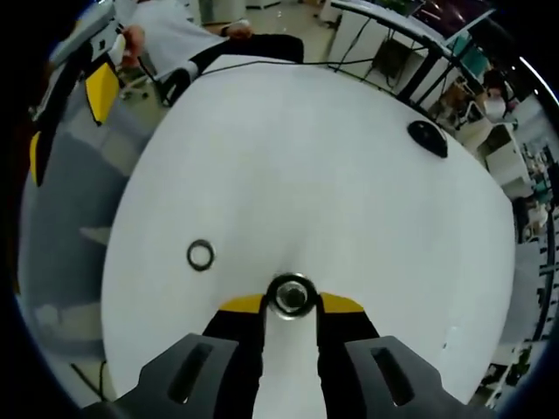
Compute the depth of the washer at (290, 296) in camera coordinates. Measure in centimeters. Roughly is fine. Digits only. 12
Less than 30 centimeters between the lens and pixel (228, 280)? yep
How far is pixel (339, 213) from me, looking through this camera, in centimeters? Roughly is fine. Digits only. 21
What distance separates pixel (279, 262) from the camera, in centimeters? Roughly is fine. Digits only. 19
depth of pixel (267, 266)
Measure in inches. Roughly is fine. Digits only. 7
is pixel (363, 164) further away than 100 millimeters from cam yep
